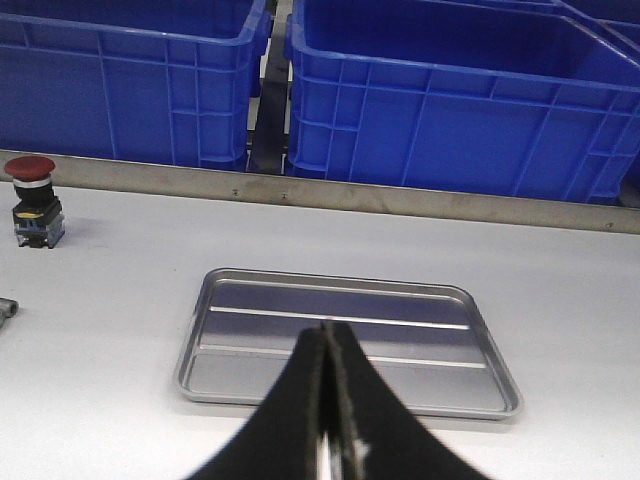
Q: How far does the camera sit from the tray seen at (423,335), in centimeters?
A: About 39.9 centimeters.
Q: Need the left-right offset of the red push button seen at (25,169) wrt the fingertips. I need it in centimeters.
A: 25.3 centimeters to the left.
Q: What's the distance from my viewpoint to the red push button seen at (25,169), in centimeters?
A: About 42.2 centimeters.
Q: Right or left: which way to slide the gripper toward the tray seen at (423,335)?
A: Right.
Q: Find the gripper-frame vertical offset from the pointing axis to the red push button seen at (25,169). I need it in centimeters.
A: 3.0 centimeters down.
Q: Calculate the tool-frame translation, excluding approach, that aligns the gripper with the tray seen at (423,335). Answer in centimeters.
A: 8.1 centimeters to the right; 15.0 centimeters down.
